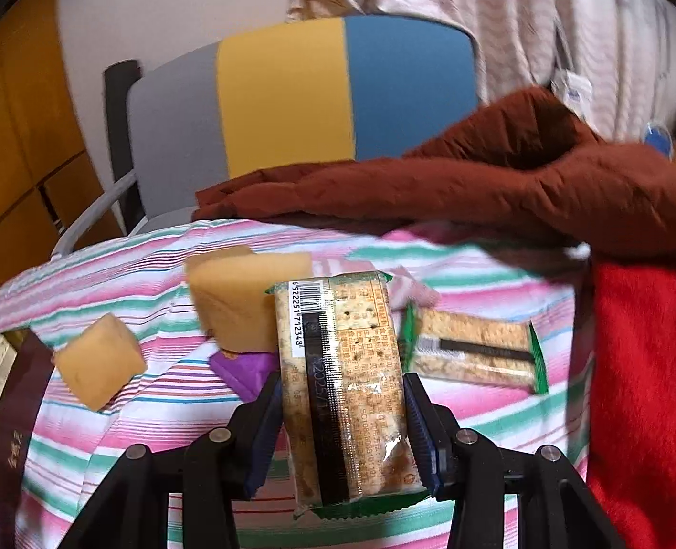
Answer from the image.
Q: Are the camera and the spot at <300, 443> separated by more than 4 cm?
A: yes
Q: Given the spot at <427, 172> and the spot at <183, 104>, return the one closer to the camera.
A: spot at <427, 172>
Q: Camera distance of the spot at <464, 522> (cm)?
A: 4.0
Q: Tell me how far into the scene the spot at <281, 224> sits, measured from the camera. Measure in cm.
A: 34.0
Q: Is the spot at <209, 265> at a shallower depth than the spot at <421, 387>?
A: no
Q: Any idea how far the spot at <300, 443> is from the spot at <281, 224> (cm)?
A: 28.1
